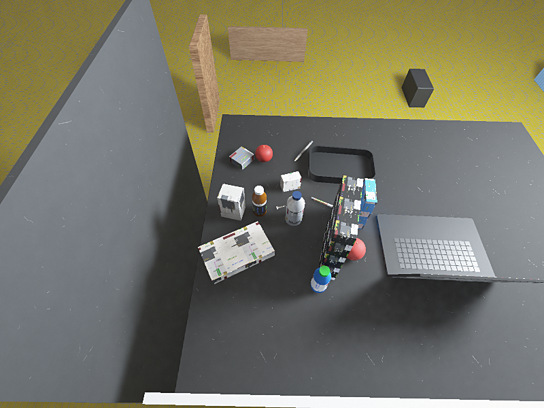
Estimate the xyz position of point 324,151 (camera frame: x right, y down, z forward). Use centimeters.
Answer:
(22.8, -22.8, 127.6)

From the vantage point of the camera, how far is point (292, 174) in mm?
1131

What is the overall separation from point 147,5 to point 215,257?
89.3 cm

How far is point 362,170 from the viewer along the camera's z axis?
1.230 metres

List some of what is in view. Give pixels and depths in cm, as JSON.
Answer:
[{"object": "laptop", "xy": [436, 249], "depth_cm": 101.9}, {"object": "box", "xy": [367, 201], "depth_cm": 93.2}]

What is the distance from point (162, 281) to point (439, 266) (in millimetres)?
1048

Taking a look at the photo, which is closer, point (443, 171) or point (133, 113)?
point (133, 113)

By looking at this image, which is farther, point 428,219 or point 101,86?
point 428,219

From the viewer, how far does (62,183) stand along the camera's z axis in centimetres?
62.7

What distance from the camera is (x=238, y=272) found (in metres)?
0.971

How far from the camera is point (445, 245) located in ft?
3.375

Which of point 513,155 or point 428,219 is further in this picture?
point 513,155

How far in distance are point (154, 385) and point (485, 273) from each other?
128.1 cm

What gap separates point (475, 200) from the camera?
3.796 ft

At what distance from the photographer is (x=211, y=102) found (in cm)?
238.3

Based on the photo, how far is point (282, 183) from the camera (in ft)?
3.727

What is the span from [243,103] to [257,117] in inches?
56.16

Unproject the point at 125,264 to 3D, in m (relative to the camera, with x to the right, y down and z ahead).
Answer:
(-0.450, 0.187, 0.908)
